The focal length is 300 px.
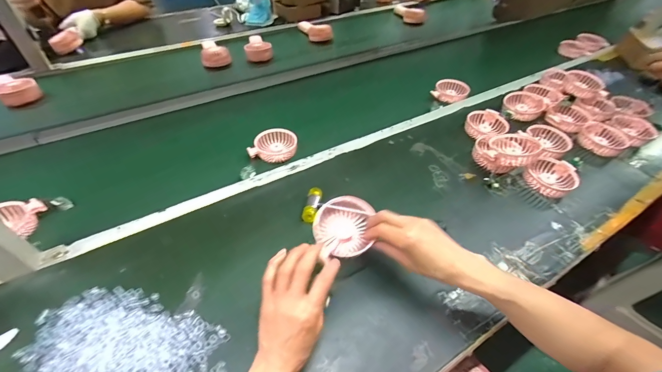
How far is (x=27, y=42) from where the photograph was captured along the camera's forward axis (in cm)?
83.9

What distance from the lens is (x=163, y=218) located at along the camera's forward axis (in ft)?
1.654

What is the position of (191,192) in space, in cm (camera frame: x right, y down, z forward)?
(-36.5, 1.6, 78.9)

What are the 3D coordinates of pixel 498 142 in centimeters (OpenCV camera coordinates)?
(35.5, -9.3, 64.1)

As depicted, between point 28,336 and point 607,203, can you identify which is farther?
point 607,203

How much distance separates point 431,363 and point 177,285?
35.9cm

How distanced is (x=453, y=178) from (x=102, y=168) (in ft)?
2.574

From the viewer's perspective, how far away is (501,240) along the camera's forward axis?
1.832 ft

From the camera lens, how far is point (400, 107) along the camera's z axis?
91.6 cm

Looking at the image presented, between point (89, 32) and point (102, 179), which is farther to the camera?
point (89, 32)

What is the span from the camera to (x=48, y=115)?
785 millimetres

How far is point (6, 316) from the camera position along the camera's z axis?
396mm

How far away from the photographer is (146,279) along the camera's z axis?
1.423 feet

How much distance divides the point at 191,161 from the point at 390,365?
0.663 meters

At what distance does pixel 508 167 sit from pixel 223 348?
22.99 inches

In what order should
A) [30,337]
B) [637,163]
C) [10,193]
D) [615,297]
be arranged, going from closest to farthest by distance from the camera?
[30,337] → [10,193] → [637,163] → [615,297]

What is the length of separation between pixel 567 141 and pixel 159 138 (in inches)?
37.80

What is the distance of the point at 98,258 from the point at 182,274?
142 mm

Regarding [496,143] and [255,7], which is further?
[255,7]

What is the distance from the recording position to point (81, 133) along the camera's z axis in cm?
70.4

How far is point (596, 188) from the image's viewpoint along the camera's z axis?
0.639 metres

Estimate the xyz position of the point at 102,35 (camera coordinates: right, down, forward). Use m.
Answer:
(-0.858, -0.563, 1.134)

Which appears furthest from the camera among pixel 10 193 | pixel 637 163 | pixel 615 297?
pixel 615 297
